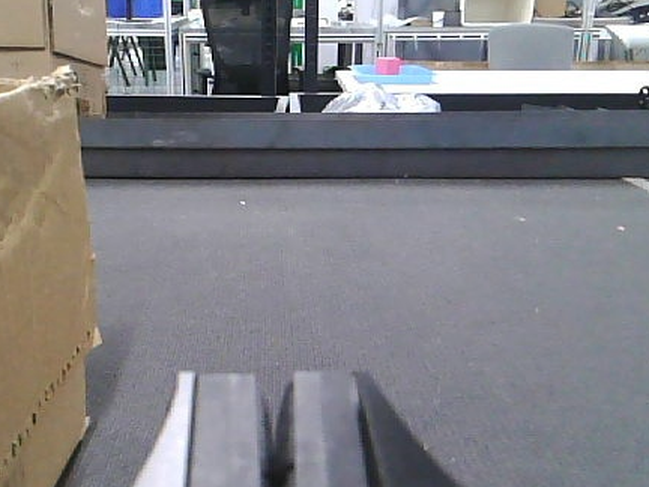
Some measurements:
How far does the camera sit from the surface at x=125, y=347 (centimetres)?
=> 53 centimetres
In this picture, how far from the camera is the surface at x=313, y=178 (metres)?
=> 1.01 metres
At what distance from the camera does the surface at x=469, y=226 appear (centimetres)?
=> 80 centimetres
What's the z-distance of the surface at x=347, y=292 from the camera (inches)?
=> 25 inches
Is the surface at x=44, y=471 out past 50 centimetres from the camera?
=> no
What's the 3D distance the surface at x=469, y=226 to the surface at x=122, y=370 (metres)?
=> 0.43 metres
